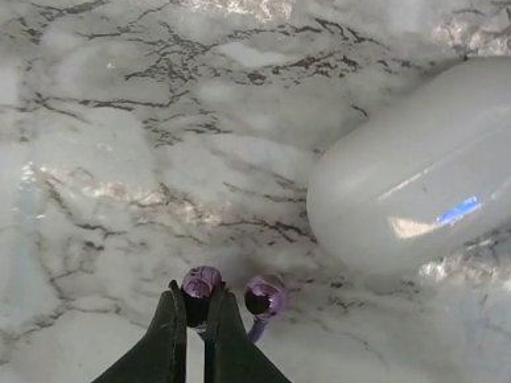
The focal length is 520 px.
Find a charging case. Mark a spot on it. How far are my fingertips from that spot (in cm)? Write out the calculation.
Where the fingertips would meet: at (204, 306), depth ≈ 14.9 cm
Charging case: at (469, 152), depth ≈ 11.8 cm
Forward = object depth − fingertip depth = 11.8 − 14.9 = -3.1 cm
Right of the fingertips ≈ 6.2 cm
Down from the fingertips ≈ -3.9 cm
Distance = √(forward² + right² + down²) = √((-3.1)² + 6.2² + (-3.9)²) = 8.0 cm
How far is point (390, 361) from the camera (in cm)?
16.6
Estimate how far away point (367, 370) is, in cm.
16.8
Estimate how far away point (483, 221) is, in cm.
12.4
